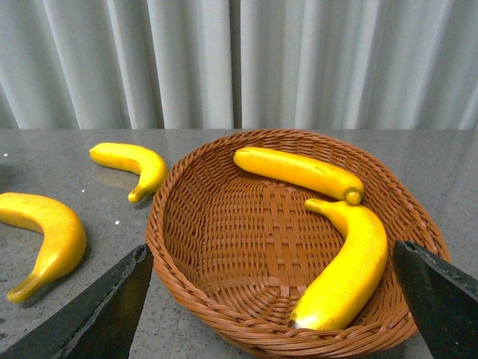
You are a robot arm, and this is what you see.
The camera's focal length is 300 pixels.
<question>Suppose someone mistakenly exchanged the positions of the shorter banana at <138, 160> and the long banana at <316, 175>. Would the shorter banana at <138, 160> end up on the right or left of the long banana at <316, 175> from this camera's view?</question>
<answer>right</answer>
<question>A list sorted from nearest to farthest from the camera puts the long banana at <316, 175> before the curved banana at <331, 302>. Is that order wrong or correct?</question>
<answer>wrong</answer>
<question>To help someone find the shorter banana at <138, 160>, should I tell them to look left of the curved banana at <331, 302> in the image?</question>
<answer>yes</answer>
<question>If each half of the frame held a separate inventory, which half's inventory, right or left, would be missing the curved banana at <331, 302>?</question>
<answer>left</answer>
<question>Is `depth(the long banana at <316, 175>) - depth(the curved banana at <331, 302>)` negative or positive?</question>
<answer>positive</answer>
